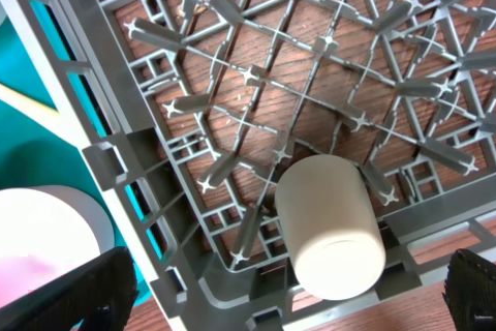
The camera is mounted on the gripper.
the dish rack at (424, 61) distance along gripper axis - 21 centimetres
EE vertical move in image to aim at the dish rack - up
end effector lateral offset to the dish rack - right: 11 centimetres
